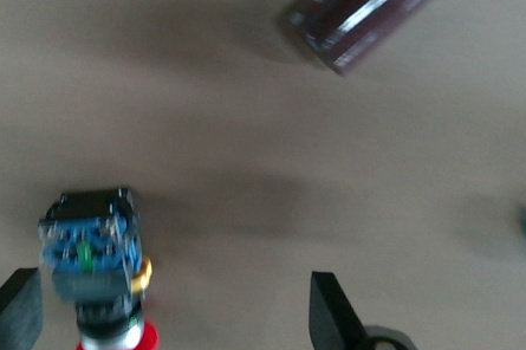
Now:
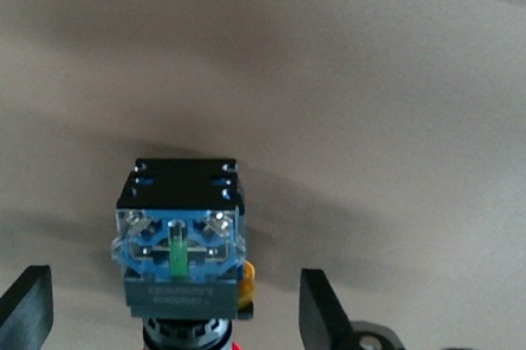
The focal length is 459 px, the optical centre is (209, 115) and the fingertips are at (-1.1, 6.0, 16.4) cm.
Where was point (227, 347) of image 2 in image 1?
[138, 320]
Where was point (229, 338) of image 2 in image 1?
[139, 313]
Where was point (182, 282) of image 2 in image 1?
[90, 274]
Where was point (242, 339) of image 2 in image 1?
[151, 313]
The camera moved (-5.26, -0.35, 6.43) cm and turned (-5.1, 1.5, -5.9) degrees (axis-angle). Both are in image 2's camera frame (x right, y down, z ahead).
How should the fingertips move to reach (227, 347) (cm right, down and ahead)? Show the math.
Match in image 1: (138, 320)
Lens distortion: small
Without the rotation = (138, 320) rotated by (5.1, -1.5, 5.9) degrees = (110, 265)
Shift in x = 110 - 227 = -117 px
Pixels from centre = 110 - 209 = -99 px
Depth = (focal length * move right - pixels from centre * move ahead) / shift = (459 * (-5.26) - (-99) * 6.43) / (-117) = (-2414.34 - (-636.57)) / (-117) = -1777.77 / (-117) = 15.2 cm
Right of the camera = (x - centre x) * depth / focal length = (227 - 209) * 15.2 / 459 = 0.6 cm
Down from the camera = (y - centre y) * depth / focal length = (347 - 115) * 15.2 / 459 = 7.7 cm
Offset = (right, down, depth) - fingertips = (0.6, 7.7, 15.2) - (-1.1, 6.0, 16.4) = (1.7, 1.7, -1.2) cm
Between the fingers? maybe
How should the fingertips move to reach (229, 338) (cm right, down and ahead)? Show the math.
Match in image 1: (139, 313)
Lens distortion: small
Without the rotation = (139, 313) rotated by (5.1, -1.5, 5.9) degrees = (112, 259)
Shift in x = 112 - 229 = -117 px
Pixels from centre = 112 - 209 = -97 px
Depth = (focal length * move right - pixels from centre * move ahead) / shift = (459 * (-5.26) - (-97) * 6.43) / (-117) = (-2414.34 - (-623.71)) / (-117) = -1790.63 / (-117) = 15.3 cm
Right of the camera = (x - centre x) * depth / focal length = (229 - 209) * 15.3 / 459 = 0.7 cm
Down from the camera = (y - centre y) * depth / focal length = (338 - 115) * 15.3 / 459 = 7.4 cm
Offset = (right, down, depth) - fingertips = (0.7, 7.4, 15.3) - (-1.1, 6.0, 16.4) = (1.8, 1.4, -1.1) cm
Between the fingers? maybe
